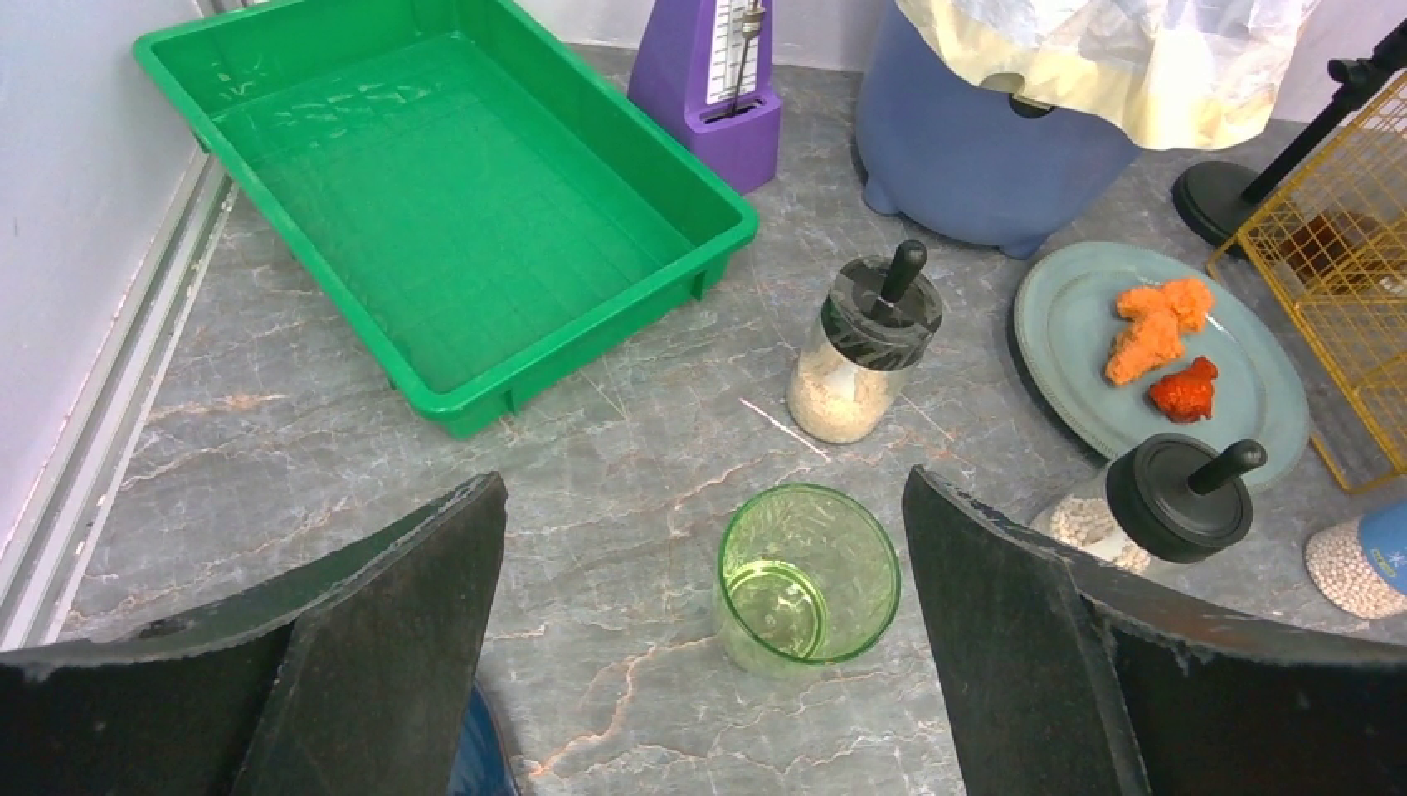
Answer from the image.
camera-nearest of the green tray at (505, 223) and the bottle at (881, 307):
bottle
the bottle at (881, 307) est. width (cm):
6
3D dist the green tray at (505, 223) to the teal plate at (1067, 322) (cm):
42
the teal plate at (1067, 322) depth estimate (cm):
53
